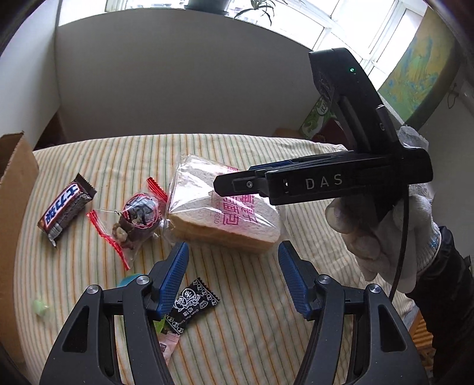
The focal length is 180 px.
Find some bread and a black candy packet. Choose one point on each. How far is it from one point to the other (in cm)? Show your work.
Bread: at (246, 222), depth ≈ 14.7 cm
Black candy packet: at (196, 298), depth ≈ 13.1 cm
Offset across the image ≈ 7.5 cm
Depth offset = 14.7 − 13.1 = 1.6 cm
Straight-line distance = √(offset across the image² + depth offset²) = √(7.5² + 1.6²) = 7.7 cm
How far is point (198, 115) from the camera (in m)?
0.657
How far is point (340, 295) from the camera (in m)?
0.060
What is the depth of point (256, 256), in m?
0.175
